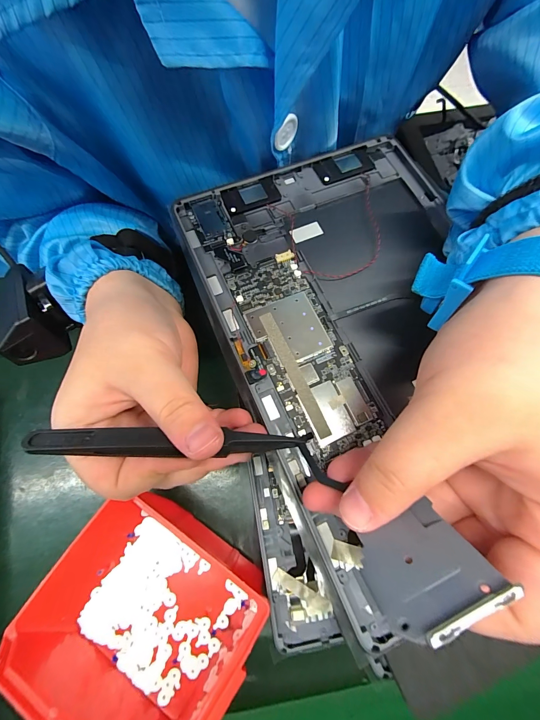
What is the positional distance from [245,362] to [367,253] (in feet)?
0.357

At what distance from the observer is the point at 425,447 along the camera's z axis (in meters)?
0.092

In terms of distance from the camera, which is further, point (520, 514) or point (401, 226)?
point (401, 226)

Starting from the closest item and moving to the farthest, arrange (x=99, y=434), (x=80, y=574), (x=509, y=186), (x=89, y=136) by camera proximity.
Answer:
(x=99, y=434)
(x=509, y=186)
(x=89, y=136)
(x=80, y=574)

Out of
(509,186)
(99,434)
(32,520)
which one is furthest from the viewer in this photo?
(32,520)

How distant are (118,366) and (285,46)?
0.163 metres

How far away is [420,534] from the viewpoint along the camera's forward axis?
97mm

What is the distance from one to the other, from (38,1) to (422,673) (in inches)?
13.68

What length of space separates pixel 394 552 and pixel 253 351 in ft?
0.362

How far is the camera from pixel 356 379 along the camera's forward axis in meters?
0.168

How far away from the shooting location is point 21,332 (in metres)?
0.175

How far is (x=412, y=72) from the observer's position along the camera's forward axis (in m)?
0.200

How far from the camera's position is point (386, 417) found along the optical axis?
16.3cm

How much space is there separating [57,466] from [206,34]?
312 millimetres

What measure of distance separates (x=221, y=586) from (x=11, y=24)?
0.341 meters

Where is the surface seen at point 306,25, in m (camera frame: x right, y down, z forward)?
(0.016, -0.144, 0.133)

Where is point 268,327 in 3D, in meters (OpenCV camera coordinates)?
(-0.001, -0.018, 0.175)

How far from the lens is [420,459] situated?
92mm

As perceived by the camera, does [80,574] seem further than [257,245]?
Yes

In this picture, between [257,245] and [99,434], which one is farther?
[257,245]

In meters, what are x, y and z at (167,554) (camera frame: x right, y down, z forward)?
(-0.082, 0.155, 0.246)

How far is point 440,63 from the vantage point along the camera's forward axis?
204 mm

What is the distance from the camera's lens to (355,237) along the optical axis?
20.5 centimetres
